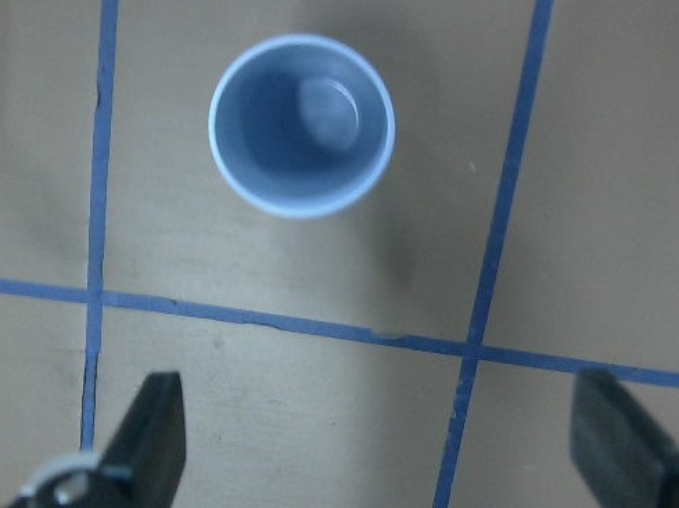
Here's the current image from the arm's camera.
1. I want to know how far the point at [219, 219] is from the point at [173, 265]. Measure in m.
0.042 metres
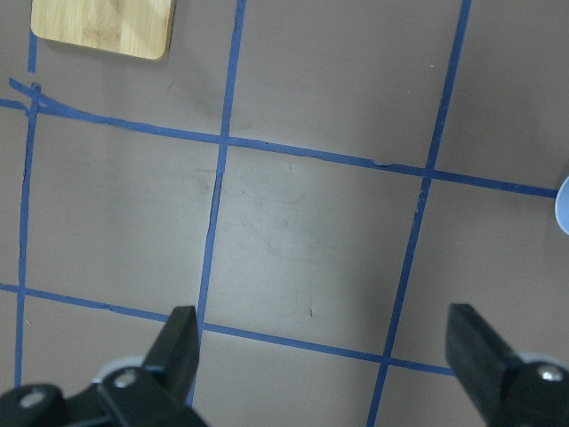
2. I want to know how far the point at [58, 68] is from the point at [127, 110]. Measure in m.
0.094 metres
